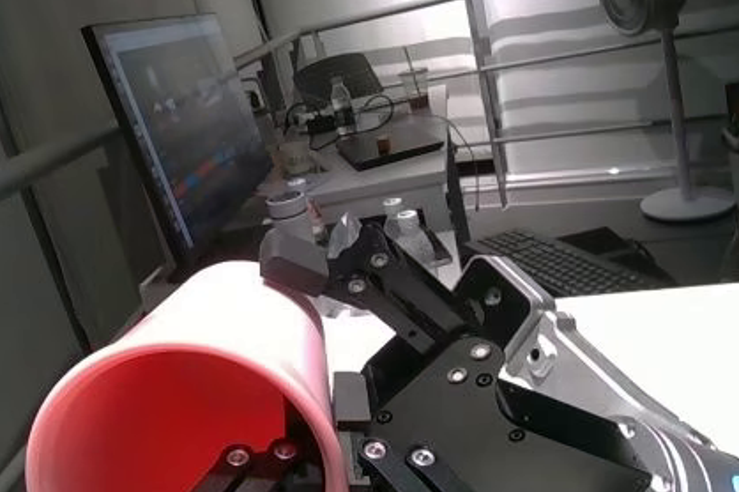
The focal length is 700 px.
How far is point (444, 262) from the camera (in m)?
1.24
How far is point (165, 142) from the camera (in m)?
1.03
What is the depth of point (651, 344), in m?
0.59
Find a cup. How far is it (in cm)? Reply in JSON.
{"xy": [205, 376], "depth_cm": 20.9}
